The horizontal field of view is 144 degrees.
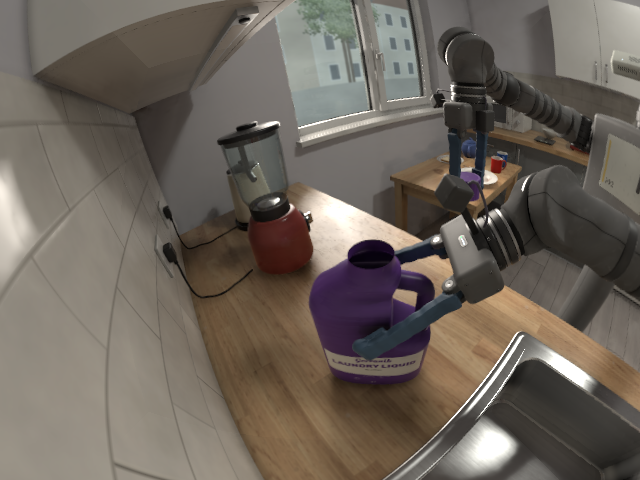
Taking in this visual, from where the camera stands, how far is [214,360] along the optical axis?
1.520 ft

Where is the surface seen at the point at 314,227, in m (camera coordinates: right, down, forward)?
(-0.018, -0.041, 0.831)

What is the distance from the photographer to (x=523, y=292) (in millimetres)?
1389

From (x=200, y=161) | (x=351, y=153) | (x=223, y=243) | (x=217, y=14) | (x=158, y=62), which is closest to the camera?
(x=217, y=14)

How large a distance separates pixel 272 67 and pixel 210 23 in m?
0.94

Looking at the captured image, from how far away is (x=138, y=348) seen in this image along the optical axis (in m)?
0.20

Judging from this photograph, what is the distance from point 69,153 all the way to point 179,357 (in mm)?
314

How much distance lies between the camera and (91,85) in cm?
23.1

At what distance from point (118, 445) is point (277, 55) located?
4.466 feet

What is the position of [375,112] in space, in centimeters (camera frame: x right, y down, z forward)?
(37.3, -85.7, 153.3)

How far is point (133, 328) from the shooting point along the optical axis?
21.5 centimetres

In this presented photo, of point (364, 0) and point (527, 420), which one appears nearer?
point (527, 420)

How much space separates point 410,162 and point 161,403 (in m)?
1.97

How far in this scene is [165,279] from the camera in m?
0.46

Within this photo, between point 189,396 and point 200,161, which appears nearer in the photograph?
point 189,396

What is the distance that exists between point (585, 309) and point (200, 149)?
167.1 cm

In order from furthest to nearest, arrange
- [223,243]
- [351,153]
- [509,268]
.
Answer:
[509,268] → [351,153] → [223,243]

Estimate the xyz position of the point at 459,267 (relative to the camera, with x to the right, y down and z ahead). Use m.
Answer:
(0.135, 0.027, 0.220)

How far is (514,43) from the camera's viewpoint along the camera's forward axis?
132.8cm

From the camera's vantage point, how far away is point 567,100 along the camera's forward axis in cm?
119.7

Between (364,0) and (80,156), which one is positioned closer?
(80,156)

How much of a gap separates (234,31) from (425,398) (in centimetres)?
64.3

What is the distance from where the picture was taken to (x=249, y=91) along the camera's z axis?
1005mm
